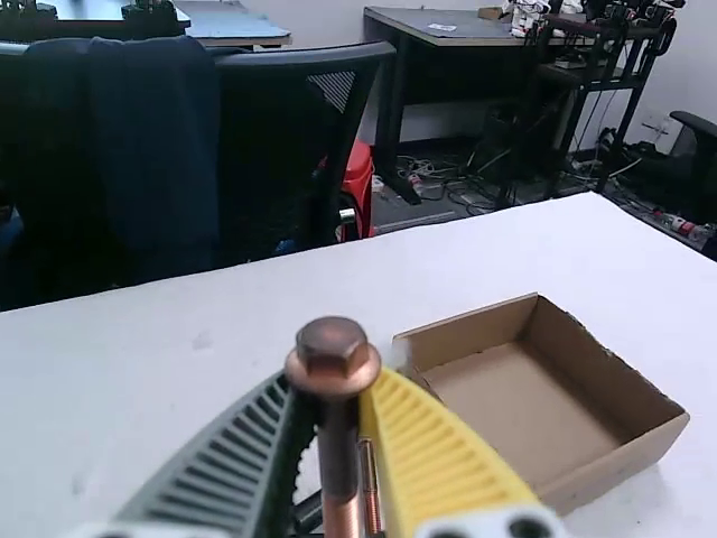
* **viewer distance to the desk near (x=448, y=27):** 231 centimetres
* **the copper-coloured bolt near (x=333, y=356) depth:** 11 centimetres
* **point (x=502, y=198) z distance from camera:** 263 centimetres
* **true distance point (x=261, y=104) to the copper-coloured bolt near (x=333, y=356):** 54 centimetres
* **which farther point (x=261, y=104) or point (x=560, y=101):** Point (x=560, y=101)
